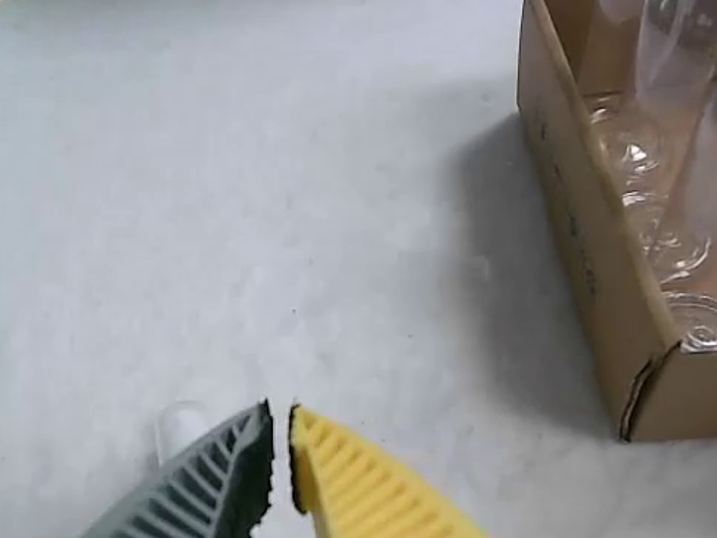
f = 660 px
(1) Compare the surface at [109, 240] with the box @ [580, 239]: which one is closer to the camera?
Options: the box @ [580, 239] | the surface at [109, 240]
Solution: the box @ [580, 239]
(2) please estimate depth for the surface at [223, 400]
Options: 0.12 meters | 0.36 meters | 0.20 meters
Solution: 0.20 meters
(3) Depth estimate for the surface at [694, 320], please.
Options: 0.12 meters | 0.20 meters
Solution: 0.20 meters
